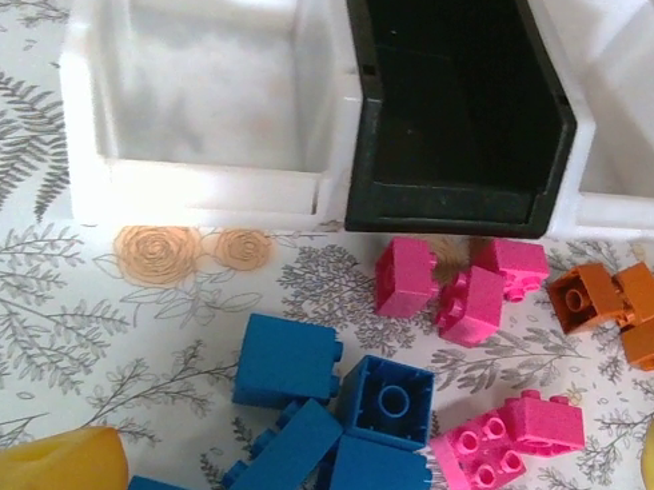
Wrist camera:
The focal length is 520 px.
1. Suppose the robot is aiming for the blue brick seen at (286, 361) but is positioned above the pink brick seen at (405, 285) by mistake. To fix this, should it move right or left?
left
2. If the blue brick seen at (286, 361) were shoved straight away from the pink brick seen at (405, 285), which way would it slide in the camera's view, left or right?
left
